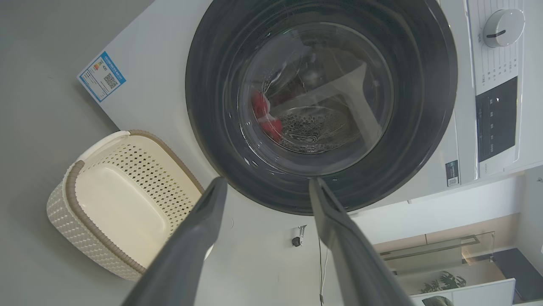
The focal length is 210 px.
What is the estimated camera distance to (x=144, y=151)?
417mm

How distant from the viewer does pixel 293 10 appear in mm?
312

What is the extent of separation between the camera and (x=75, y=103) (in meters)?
0.427

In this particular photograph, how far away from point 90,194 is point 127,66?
10.51 inches

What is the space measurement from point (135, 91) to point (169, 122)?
0.081 meters

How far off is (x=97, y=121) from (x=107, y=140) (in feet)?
0.487

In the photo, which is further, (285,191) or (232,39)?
(285,191)

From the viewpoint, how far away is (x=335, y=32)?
1.098 ft

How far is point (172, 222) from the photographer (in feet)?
1.649

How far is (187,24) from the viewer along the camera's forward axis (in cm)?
32.6

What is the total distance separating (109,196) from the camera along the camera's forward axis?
1.445ft

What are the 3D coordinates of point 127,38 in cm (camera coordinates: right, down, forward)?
(-24.7, -21.9, 34.1)

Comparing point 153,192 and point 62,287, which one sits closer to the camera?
point 62,287

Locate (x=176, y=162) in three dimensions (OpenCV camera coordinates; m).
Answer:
(-0.208, -0.005, 0.454)

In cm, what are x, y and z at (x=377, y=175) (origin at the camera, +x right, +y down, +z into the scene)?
(21.0, 2.1, 40.5)

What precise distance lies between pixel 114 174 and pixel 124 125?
0.353 ft

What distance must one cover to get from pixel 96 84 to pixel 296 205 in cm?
47.0

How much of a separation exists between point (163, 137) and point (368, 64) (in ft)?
1.377

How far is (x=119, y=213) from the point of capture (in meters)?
0.449

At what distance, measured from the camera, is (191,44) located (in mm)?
318
